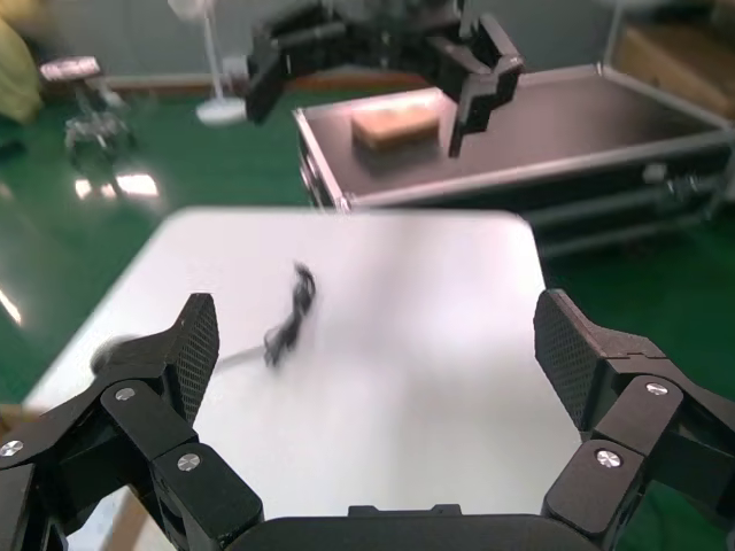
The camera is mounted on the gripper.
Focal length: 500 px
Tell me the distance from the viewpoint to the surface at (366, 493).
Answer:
That's 45 cm.
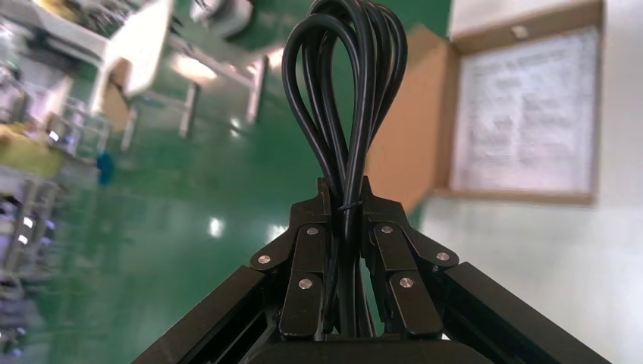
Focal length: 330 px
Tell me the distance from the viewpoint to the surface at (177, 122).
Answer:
That's 276 cm.
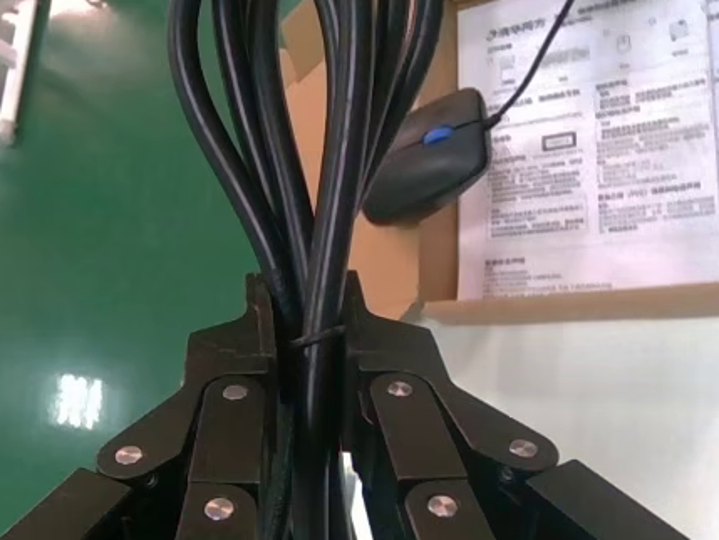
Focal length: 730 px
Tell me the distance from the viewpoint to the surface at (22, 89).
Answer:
That's 197 cm.
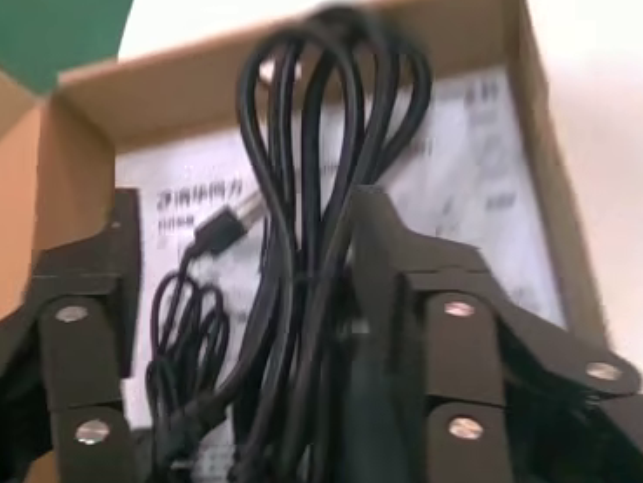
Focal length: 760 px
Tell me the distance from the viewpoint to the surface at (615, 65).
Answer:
That's 29 cm.
